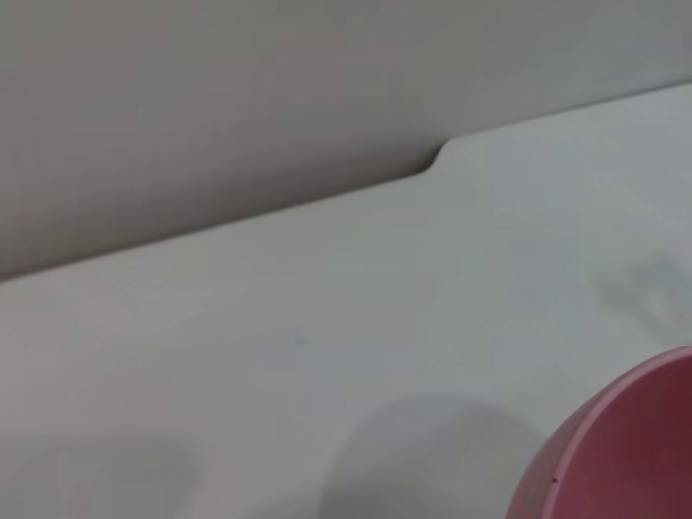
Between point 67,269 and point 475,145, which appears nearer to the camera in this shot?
point 67,269

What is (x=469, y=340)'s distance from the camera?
1.148ft

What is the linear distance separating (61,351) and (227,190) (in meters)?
0.134

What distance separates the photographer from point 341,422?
0.971ft

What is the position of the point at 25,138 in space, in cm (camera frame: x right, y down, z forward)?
(-13.1, -5.2, 27.7)

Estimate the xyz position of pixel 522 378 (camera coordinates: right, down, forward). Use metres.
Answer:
(0.095, 0.060, 0.342)

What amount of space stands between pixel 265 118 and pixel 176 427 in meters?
0.165

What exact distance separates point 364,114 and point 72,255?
18.2 centimetres

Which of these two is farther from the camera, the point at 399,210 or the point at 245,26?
the point at 399,210

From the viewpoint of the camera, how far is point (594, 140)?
529 mm

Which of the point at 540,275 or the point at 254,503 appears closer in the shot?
the point at 254,503

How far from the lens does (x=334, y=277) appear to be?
0.354m

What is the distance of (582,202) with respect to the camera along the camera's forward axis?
0.465 metres

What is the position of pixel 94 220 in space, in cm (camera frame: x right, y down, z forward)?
(-12.4, -2.1, 33.6)

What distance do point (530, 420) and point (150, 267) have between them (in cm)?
20.1

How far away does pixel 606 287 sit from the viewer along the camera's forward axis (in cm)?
41.1

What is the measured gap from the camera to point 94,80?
0.273m

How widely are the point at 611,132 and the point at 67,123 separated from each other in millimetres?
431

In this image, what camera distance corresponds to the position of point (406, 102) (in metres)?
0.407

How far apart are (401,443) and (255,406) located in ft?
0.222

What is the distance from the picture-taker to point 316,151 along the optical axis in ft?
1.296
